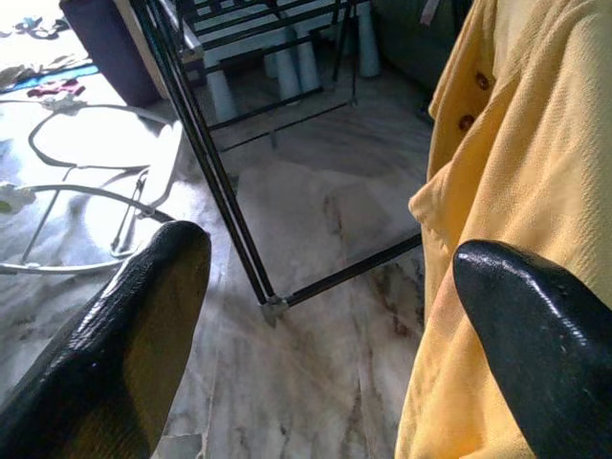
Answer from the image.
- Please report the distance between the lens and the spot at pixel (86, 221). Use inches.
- 45.1 inches
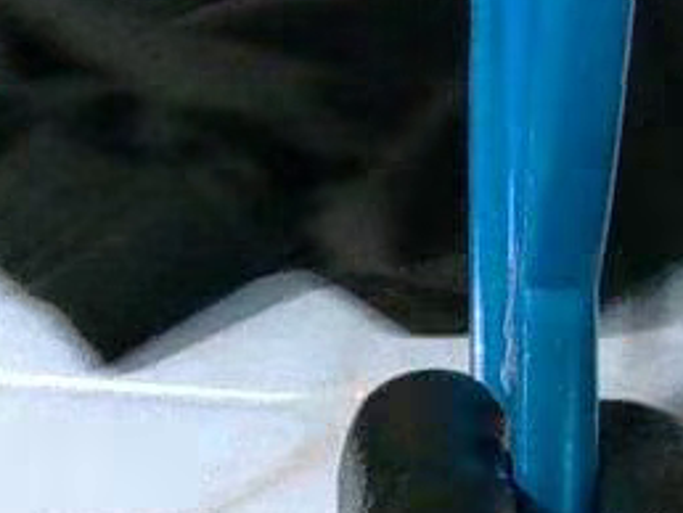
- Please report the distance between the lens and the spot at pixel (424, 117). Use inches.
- 8.8 inches
